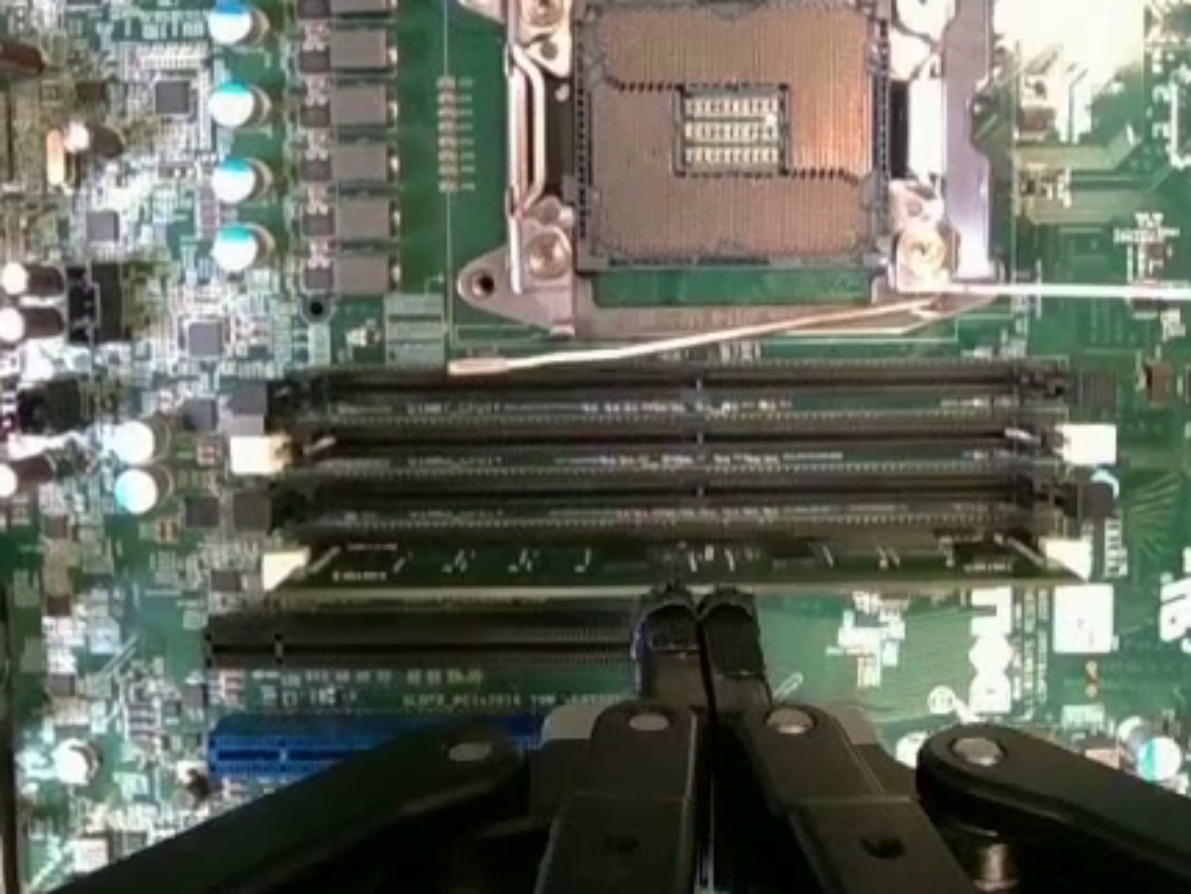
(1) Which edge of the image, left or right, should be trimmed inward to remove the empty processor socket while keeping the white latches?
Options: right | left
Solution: left
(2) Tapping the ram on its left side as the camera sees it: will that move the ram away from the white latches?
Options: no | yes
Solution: no
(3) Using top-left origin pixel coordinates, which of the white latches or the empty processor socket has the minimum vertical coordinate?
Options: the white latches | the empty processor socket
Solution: the empty processor socket
